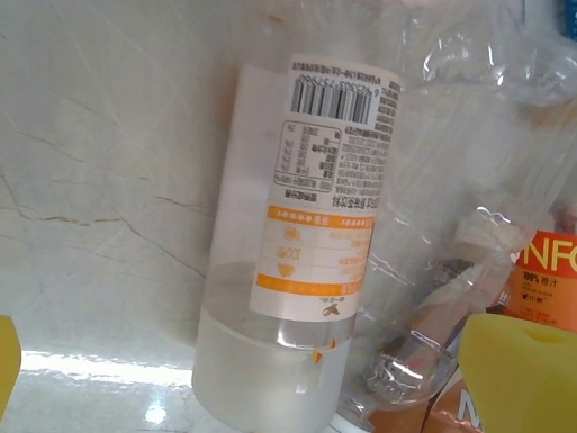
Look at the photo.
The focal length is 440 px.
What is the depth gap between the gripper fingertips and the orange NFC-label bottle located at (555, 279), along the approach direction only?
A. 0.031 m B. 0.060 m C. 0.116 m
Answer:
C
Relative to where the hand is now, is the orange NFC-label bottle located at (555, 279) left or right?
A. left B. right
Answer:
B
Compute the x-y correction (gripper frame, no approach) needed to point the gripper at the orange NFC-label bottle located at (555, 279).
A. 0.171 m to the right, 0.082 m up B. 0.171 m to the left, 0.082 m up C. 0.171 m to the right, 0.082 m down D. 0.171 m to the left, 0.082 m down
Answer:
C
